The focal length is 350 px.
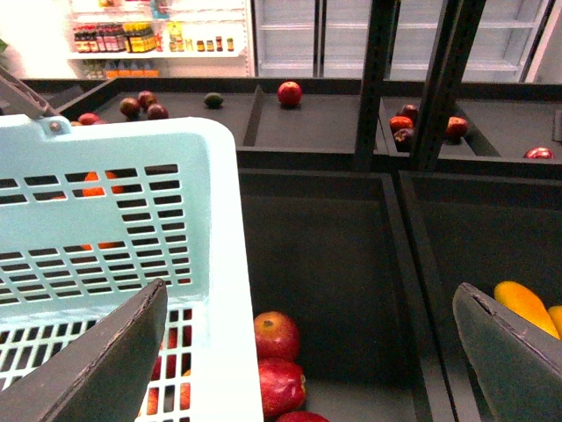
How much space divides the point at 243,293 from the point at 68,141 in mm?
184

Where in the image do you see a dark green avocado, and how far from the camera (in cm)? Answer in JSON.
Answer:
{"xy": [213, 101], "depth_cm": 139.0}

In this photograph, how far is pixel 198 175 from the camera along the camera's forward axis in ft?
0.92

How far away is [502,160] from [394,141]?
28.7 centimetres

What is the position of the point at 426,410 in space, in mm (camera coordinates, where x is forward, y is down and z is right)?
(444, 250, 186)

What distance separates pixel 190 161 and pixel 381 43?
2.011 feet

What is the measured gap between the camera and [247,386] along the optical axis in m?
0.14

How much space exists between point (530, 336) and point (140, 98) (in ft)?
5.16

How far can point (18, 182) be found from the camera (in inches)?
10.45

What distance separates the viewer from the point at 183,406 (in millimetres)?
303

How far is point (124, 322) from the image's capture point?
0.256 feet

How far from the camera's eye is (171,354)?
0.33 m

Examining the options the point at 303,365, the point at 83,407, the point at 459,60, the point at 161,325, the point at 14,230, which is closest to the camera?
the point at 83,407

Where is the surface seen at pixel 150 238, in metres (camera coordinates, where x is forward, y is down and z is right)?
(0.327, 0.022, -0.123)

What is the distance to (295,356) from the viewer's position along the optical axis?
52.5 cm

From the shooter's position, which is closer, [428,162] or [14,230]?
[14,230]

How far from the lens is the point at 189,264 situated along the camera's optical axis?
0.34m

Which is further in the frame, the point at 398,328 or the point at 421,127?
the point at 421,127
